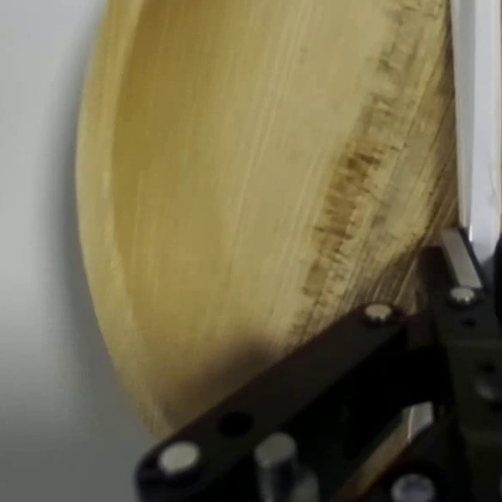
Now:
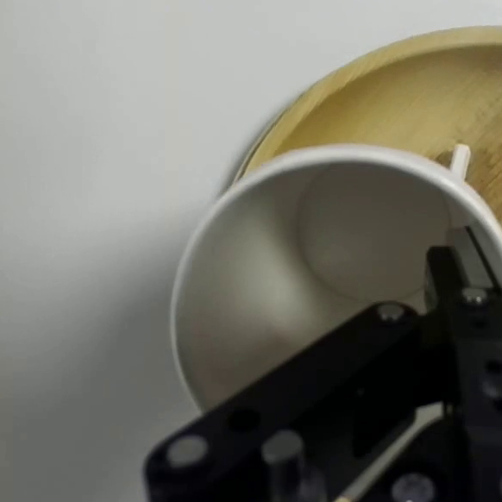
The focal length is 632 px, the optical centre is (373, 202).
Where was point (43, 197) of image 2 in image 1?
out of view
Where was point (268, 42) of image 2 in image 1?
out of view
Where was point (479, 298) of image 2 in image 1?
on the gripper
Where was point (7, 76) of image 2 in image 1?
out of view
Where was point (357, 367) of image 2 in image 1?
on the gripper
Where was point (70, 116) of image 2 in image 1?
out of view
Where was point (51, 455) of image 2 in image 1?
out of view
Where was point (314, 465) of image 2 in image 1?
on the gripper
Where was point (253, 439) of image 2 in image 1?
on the gripper
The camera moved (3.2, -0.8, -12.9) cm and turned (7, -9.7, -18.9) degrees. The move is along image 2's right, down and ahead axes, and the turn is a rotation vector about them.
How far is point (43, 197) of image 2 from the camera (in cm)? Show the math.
Match in image 1: out of view, so can't triangulate
Depth ≈ 33.1 cm
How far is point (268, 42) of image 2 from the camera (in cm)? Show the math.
Match in image 1: out of view, so can't triangulate
Depth ≈ 31.3 cm
